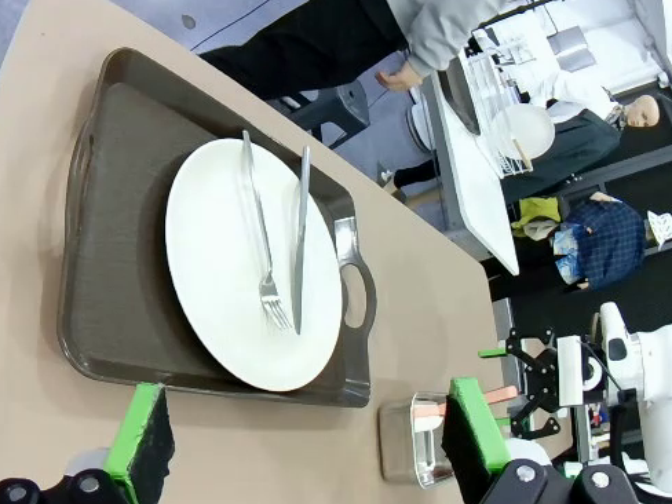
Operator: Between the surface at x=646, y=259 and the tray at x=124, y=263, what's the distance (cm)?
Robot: around 496 cm
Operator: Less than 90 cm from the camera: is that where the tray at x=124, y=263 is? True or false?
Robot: true
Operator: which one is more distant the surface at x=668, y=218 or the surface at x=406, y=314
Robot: the surface at x=668, y=218
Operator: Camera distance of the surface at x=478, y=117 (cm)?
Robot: around 170 cm
